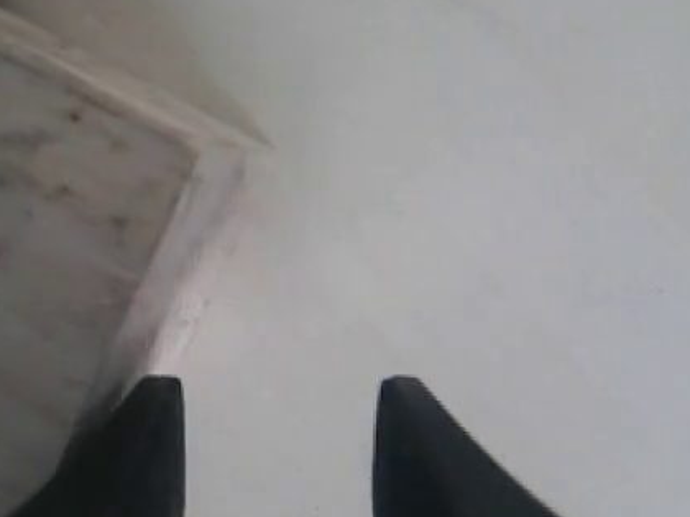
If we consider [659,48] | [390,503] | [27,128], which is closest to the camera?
[27,128]

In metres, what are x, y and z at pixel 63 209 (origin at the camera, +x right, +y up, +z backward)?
(-0.029, 0.005, -0.082)

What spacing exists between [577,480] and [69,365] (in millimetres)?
105

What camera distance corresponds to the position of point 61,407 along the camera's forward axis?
90 mm

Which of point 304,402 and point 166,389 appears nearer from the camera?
point 166,389

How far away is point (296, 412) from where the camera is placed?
161mm

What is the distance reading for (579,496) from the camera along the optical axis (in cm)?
15.8

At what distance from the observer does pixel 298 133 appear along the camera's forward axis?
0.153 metres

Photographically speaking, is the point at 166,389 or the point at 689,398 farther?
the point at 689,398

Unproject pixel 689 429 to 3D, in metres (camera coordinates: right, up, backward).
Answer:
(0.062, -0.031, -0.155)

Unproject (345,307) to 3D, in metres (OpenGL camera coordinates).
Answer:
(0.000, -0.009, -0.157)

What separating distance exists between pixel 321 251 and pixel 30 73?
0.083 m

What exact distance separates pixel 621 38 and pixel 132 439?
0.109 metres

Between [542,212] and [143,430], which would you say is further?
[542,212]

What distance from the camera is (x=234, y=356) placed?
160mm

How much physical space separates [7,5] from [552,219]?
11.3cm

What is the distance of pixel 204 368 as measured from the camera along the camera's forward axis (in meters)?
0.161

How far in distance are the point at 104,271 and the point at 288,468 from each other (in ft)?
0.292

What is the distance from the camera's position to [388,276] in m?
0.156

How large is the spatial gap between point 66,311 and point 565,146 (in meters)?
0.099

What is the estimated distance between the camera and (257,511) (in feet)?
0.537

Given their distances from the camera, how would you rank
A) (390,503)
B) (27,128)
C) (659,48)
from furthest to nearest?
(659,48), (390,503), (27,128)

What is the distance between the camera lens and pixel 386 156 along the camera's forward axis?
153mm
